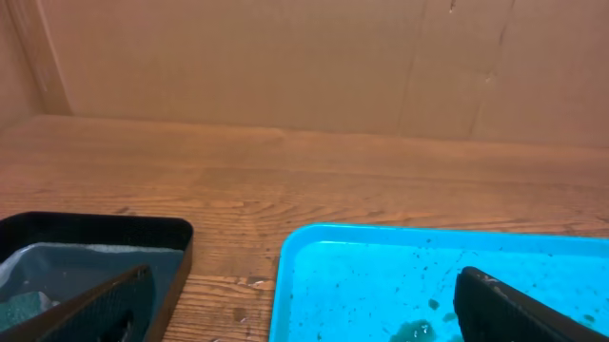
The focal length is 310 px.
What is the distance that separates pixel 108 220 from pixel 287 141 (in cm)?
32.6

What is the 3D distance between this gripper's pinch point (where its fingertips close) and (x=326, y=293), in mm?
203

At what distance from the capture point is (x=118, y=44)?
540 millimetres

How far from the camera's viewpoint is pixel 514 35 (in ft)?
1.692

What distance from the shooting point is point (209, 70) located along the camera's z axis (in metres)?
0.558

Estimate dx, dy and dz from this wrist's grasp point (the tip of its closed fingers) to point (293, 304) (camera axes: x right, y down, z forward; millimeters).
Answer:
(-10, 83, 176)

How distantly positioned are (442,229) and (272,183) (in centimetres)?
22.8

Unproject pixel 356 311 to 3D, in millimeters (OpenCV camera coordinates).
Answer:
(44, 121, 268)

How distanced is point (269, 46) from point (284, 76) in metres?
0.057

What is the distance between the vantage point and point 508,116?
58.6cm

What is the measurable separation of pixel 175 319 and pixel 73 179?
29.7 centimetres

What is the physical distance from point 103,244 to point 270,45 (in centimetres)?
39.5

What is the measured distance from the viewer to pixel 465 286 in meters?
0.089

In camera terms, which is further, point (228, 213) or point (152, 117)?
point (152, 117)

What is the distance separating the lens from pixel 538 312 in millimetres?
65

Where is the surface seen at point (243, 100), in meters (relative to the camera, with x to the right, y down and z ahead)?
(-0.118, -0.136, 0.583)

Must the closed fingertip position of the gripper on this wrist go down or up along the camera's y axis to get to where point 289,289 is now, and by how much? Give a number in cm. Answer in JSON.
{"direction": "down", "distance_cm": 7.3}

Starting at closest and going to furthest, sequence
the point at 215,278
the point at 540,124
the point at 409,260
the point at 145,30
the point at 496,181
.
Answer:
the point at 215,278, the point at 409,260, the point at 496,181, the point at 145,30, the point at 540,124

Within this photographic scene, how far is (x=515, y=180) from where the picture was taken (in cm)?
48.1

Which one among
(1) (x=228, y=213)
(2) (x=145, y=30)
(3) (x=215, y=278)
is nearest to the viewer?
(3) (x=215, y=278)

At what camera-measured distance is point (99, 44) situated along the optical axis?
1.772ft

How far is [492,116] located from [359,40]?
29.8 centimetres

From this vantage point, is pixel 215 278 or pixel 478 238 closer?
pixel 215 278

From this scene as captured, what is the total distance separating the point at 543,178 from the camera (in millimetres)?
491

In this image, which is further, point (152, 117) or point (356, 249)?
point (152, 117)

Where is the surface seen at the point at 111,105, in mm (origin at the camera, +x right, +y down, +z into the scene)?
(-378, -129, 598)

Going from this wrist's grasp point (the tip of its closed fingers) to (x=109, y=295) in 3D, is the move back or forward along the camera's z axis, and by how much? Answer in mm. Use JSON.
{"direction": "back", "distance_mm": 21}
